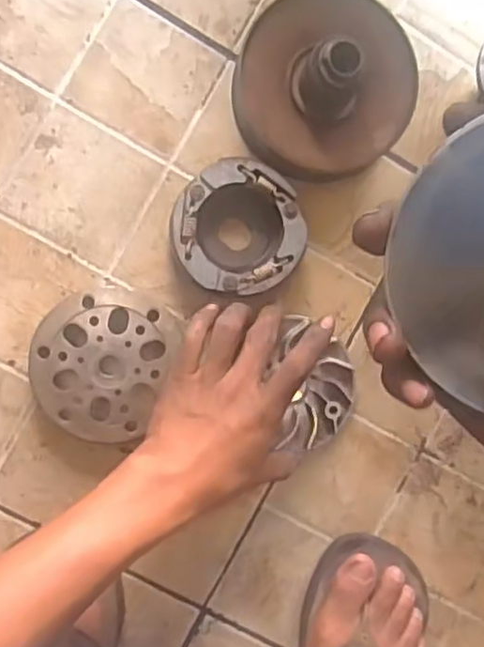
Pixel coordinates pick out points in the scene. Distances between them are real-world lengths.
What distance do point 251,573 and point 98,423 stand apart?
18.3 cm

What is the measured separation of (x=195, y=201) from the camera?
50.9 cm

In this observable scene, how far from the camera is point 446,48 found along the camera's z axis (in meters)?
0.565

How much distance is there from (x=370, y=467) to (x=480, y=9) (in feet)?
1.303

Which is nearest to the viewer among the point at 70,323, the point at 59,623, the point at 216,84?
the point at 59,623

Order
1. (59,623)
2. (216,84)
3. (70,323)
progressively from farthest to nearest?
(216,84)
(70,323)
(59,623)

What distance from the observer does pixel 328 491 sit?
0.554m

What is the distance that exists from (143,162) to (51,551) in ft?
0.984

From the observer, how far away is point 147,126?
20.89 inches

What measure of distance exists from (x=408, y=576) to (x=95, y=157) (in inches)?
16.78

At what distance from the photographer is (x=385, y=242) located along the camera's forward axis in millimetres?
234

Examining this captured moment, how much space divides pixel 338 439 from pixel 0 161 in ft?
1.153

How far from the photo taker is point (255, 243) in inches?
21.29

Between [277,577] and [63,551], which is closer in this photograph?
[63,551]

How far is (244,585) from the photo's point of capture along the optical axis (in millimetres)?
545

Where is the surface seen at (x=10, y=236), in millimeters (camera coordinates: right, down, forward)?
(-180, -68, 514)

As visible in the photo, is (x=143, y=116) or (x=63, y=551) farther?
(x=143, y=116)

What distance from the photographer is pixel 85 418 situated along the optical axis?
49.3cm

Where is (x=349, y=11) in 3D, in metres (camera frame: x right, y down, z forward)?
(0.082, -0.237, 0.510)

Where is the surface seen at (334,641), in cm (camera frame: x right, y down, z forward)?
(7.2, 24.8, 51.2)

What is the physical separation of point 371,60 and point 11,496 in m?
0.439

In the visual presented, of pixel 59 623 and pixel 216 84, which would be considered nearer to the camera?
pixel 59 623

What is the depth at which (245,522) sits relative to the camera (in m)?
0.545
